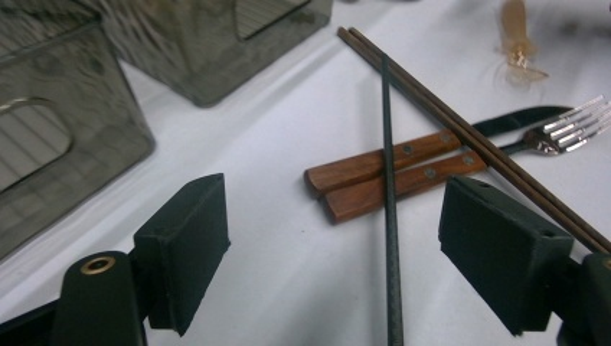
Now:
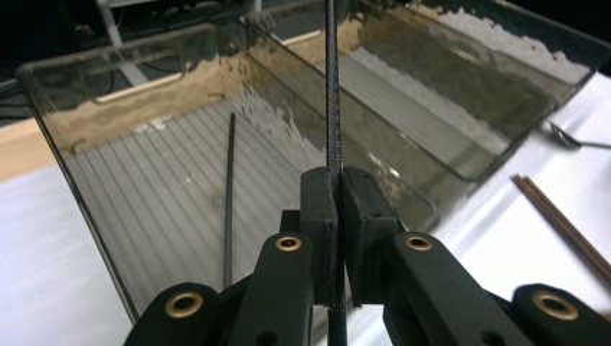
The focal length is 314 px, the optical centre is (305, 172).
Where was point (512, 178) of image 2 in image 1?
[337, 33]
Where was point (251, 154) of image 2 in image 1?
out of view
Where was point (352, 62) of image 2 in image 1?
out of view
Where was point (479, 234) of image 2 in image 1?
[284, 92]
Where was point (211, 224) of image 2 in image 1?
out of view
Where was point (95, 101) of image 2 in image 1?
out of view
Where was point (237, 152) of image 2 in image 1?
out of view
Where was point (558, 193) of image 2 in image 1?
[390, 41]
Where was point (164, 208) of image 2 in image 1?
out of view
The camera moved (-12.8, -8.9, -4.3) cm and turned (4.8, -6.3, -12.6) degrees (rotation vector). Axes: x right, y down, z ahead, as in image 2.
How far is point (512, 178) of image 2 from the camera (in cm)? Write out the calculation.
In image 1: (337, 33)
Lens distortion: small
With the camera's turn undone = (337, 33) rotated by (-4.8, 6.3, 12.6) degrees = (397, 74)
Shift in x = 397 - 512 = -115 px
Pixels from centre = 397 - 305 = 92 px
Depth = (focal length · move right - pixels from centre · move ahead) / shift = (314 · (-12.8) - 92 · (-4.3)) / (-115) = (-4019.2 - (-395.6)) / (-115) = -3623.6 / (-115) = 31.5 cm
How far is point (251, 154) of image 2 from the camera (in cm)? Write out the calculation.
In image 1: out of view, so can't triangulate
Estimated depth ≈ 28.8 cm
